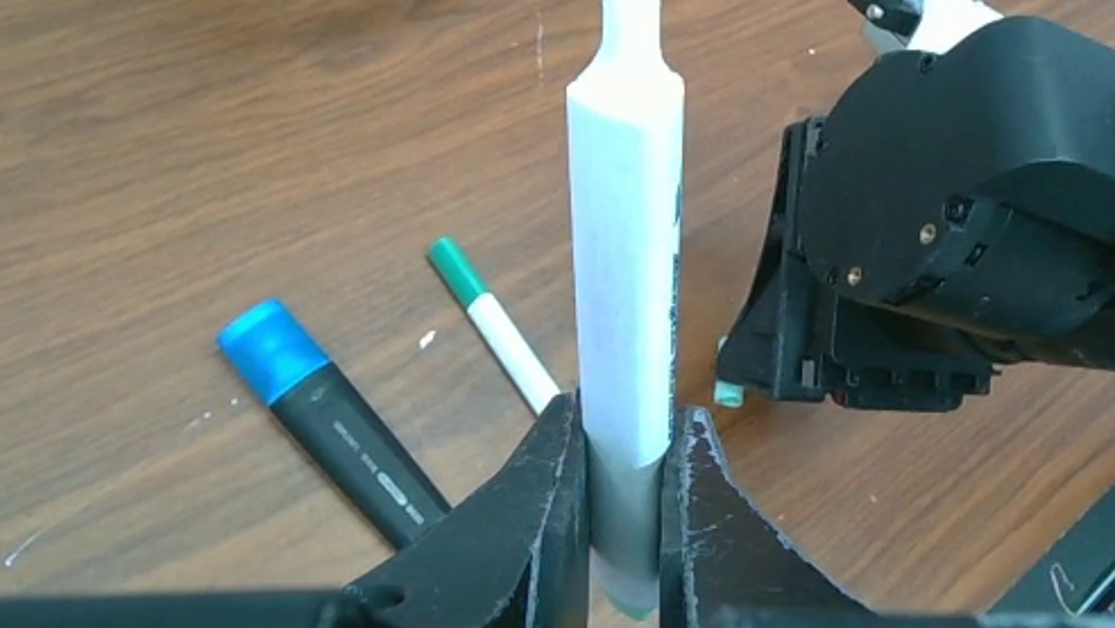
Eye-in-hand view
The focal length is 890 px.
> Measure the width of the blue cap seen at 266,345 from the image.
roughly 26 mm
